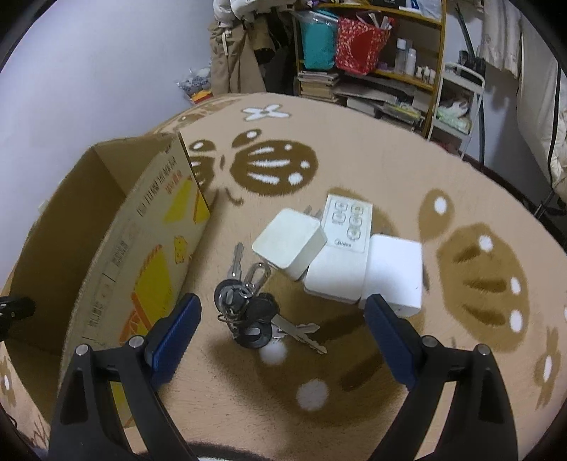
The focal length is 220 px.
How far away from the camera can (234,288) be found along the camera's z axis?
6.97 inches

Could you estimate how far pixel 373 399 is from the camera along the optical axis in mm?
123

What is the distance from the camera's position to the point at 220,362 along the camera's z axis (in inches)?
6.00

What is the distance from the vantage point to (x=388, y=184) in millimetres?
239

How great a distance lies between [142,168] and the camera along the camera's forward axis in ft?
0.62

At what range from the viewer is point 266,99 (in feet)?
1.44

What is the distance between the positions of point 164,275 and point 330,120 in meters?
0.35

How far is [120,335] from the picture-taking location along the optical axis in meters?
0.11

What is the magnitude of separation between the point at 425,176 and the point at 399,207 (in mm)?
88

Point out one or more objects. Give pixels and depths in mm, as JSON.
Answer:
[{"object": "tan flower-patterned carpet", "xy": [354, 170], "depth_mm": 256}, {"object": "white remote control", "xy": [349, 222], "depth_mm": 201}]

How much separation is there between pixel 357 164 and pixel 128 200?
0.26m

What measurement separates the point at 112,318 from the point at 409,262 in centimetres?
22.5

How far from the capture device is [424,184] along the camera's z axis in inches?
9.34

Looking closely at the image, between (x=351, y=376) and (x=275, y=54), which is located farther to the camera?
(x=275, y=54)

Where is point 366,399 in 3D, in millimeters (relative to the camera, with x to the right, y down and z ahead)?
(65, 126, 124)

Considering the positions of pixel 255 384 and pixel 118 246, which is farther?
pixel 255 384

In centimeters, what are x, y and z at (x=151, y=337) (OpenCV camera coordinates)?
(-5.1, 4.0, 6.8)

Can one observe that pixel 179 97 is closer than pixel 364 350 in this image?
No
